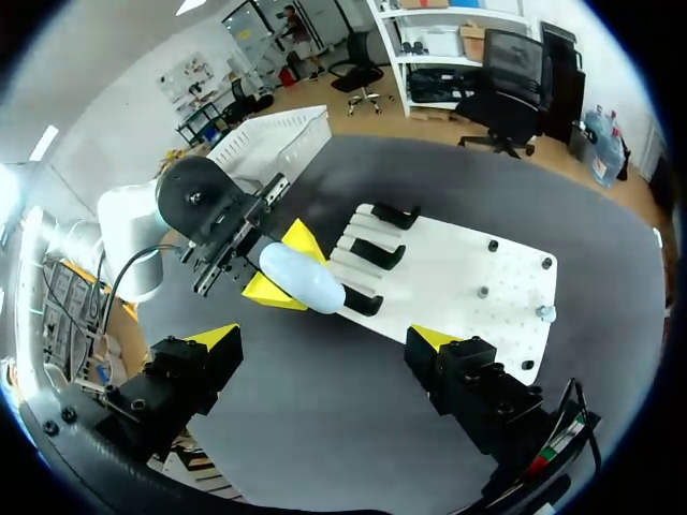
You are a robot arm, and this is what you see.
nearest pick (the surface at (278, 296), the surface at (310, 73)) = surface at (278, 296)
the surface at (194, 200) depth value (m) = 0.162
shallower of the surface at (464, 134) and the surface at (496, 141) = surface at (496, 141)
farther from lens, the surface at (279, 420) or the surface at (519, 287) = surface at (279, 420)
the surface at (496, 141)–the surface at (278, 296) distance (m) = 1.640
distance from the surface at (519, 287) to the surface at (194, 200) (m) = 0.337
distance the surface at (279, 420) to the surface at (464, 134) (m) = 1.913
